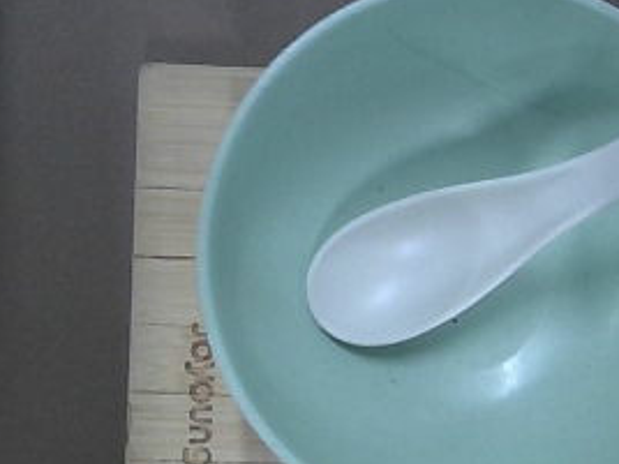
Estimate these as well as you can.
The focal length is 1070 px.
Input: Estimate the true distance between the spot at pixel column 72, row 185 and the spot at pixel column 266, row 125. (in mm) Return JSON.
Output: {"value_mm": 126}
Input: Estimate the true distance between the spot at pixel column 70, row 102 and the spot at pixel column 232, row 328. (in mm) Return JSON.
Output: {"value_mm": 146}
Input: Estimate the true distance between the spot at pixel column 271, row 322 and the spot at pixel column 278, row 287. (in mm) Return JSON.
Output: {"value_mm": 11}
